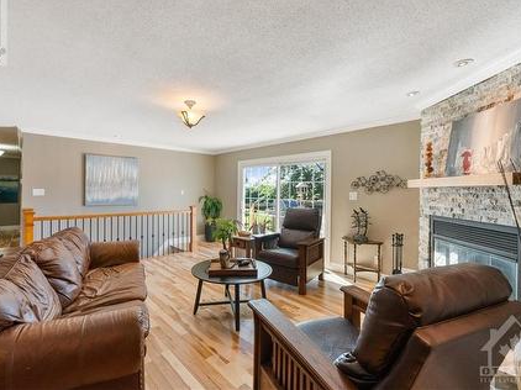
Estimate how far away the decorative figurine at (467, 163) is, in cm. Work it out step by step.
Endpoints: (466, 149), (466, 174)
Actual size ≈ 22.7 cm
Size in the image = 174 - 149 = 25 px
Focal length ≈ 270 px
Depth = focal length × actual size / size in the image = 270 × 22.7 / 25 = 245.2 cm
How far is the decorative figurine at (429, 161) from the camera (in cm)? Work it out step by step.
Endpoints: (428, 142), (429, 177)
Actual size ≈ 39.3 cm
Size in the image = √((429 - 428)² + (177 - 142)²) = 35 px
Depth = focal length × actual size / size in the image = 270 × 39.3 / 35 = 303.2 cm
